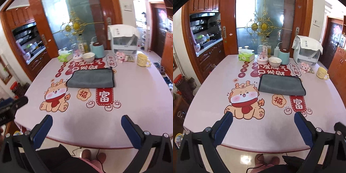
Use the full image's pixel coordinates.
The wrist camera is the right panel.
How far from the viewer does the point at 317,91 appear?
1.622ft

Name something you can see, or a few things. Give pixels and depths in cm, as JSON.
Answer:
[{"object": "grey towel", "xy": [281, 84], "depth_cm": 52.3}, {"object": "teal canister", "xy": [283, 55], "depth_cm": 66.2}, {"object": "pink printed table", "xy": [323, 106], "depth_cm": 39.8}, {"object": "white bowl", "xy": [274, 62], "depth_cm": 68.5}, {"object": "white appliance", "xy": [306, 52], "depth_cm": 64.3}, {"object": "green tissue box", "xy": [246, 56], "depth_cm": 71.9}]

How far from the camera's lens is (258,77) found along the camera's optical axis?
58.8 centimetres

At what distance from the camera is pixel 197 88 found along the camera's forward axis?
1310mm

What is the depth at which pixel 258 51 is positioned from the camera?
66.7 cm

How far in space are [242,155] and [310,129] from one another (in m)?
1.081

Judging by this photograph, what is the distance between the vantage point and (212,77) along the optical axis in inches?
23.34

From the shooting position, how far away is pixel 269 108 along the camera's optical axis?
1.333ft

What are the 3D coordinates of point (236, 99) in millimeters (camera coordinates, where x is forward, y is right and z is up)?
(447, -130, -73)

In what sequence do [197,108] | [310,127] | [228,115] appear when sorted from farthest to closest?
[197,108], [228,115], [310,127]

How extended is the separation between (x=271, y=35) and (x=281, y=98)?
68.4 centimetres

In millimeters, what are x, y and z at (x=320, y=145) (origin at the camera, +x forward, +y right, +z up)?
(41, 52, -50)

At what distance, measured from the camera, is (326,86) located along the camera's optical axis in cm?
53.3

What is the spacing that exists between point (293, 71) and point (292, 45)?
1.113 ft

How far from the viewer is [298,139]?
283 mm

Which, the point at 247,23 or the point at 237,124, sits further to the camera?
the point at 247,23

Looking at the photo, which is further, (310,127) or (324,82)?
(324,82)

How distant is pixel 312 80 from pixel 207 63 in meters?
1.823
